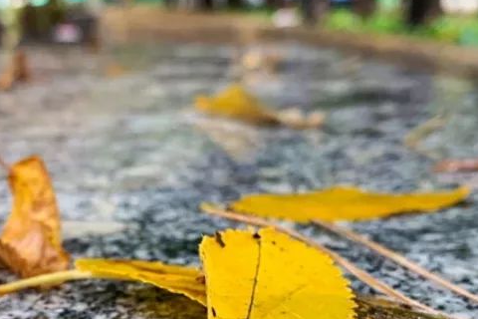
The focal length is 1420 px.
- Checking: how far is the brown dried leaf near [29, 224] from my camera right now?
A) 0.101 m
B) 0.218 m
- B
